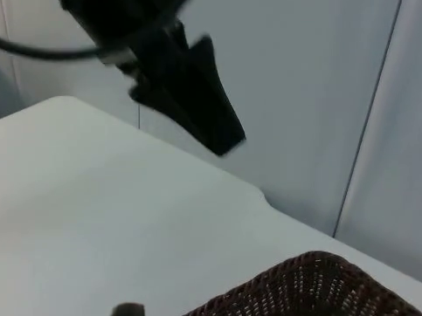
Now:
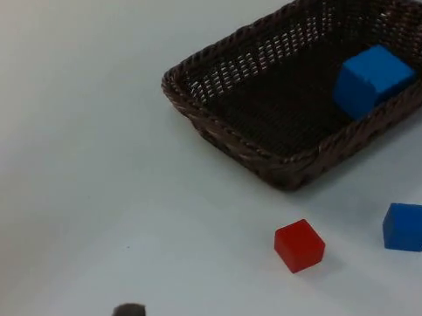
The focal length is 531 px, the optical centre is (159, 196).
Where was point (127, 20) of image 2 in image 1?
[104, 246]
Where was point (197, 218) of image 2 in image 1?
out of view
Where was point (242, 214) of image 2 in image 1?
out of view
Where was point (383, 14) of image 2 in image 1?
[354, 291]
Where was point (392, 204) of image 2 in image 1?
out of view
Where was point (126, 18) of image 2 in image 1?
[103, 243]
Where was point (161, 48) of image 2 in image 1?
[133, 285]
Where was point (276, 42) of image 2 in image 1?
[247, 311]
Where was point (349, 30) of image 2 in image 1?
[320, 297]
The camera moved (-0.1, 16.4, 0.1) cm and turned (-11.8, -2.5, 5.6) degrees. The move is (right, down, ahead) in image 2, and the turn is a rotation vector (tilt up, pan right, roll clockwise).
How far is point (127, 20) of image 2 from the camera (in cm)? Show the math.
Same point in image 1: (104, 246)
Lens distortion: small
Corrected for the turn = (104, 246) rotated by (11.8, 2.5, -5.6) degrees = (127, 140)
Disparity in y = 140 - 20 = 120 px
Pixels from centre = 140 - 196 = -56 px
Depth = (focal length * move down - pixels from centre * move ahead) / disparity = (531 * 16.4 - (-56) * 0.1) / 120 = (8708.4 - (-5.6)) / 120 = 8714 / 120 = 72.6 cm
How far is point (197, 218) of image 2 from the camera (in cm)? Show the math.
Same point in image 1: out of view, so can't triangulate
Depth by eye ~ 49.7 cm
